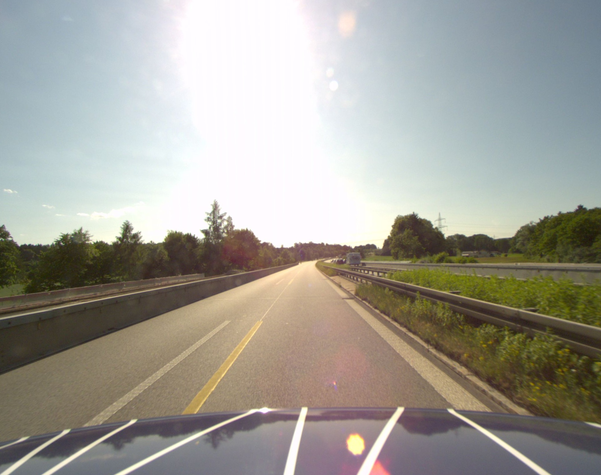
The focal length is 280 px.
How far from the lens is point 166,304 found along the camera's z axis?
9.26 meters

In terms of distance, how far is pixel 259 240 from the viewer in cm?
5320

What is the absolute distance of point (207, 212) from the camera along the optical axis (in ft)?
144

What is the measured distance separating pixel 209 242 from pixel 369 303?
3422 cm

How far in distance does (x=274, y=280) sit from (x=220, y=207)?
24.2 metres

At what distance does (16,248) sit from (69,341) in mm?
90211

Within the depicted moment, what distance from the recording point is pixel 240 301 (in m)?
11.9

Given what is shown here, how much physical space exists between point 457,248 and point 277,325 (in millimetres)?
35514

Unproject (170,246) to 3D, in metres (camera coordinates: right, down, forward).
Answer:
(-28.87, 2.15, 63.47)

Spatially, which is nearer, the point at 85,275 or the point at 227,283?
the point at 227,283

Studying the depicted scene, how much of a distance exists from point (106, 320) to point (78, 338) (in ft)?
2.80

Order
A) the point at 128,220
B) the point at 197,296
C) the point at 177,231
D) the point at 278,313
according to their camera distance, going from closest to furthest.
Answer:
the point at 278,313
the point at 197,296
the point at 128,220
the point at 177,231

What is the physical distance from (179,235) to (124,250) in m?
20.0

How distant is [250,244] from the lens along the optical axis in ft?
165

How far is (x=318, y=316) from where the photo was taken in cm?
838

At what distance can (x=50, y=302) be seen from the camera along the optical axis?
490 inches

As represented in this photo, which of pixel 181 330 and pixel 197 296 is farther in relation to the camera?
pixel 197 296

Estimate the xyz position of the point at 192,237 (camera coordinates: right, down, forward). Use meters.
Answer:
(-26.88, 0.22, 71.14)

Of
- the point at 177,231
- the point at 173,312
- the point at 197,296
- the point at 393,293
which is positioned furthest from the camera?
the point at 177,231

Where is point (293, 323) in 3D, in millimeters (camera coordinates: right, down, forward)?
(-209, 2302, 7394)

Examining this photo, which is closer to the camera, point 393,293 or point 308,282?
point 393,293

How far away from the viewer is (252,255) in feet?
175

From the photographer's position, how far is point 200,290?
39.6 ft
